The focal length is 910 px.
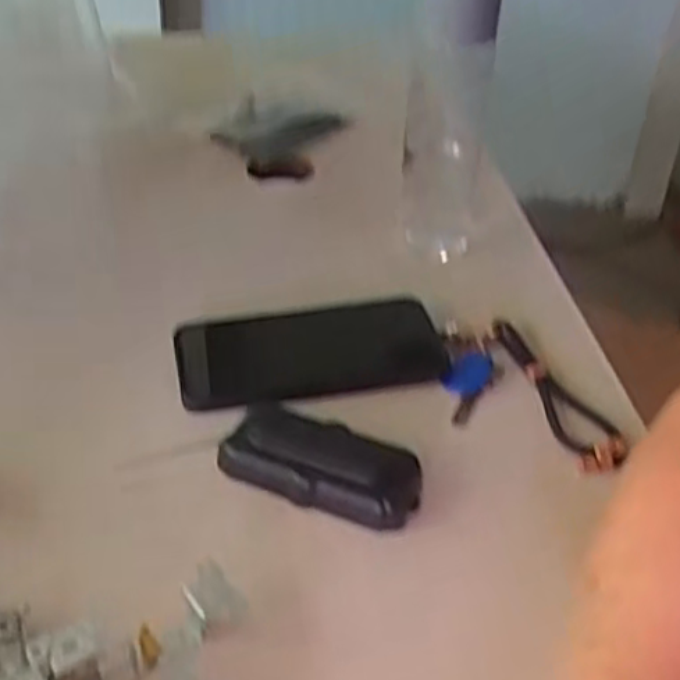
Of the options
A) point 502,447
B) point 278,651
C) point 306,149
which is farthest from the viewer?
point 306,149

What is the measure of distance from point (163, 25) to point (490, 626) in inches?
33.43

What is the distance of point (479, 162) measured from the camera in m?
0.66

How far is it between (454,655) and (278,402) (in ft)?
0.61

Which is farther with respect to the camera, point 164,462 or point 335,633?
point 164,462

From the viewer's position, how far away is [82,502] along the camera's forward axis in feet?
1.65

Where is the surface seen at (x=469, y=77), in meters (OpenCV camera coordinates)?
(0.087, -0.176, 0.607)

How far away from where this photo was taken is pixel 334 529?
0.47 meters

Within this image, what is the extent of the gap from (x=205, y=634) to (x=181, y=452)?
0.428ft

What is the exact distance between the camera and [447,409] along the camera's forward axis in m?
0.55

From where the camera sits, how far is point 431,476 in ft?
1.65

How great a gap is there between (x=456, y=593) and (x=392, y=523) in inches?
1.94

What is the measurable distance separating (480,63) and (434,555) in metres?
0.33

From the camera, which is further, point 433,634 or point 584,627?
point 433,634

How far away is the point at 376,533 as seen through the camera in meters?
0.47

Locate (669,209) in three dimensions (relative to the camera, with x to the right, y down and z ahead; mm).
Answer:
(809, -321, 2240)

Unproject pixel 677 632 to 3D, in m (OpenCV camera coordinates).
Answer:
(0.135, 0.116, 0.368)

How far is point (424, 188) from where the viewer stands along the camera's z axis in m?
0.69

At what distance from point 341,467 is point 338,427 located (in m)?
0.04

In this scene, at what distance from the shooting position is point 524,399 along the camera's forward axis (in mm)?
556

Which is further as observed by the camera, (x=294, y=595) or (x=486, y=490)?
(x=486, y=490)

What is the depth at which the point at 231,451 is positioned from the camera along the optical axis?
49.8cm

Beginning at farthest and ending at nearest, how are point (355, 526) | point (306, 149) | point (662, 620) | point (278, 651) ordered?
point (306, 149)
point (355, 526)
point (278, 651)
point (662, 620)
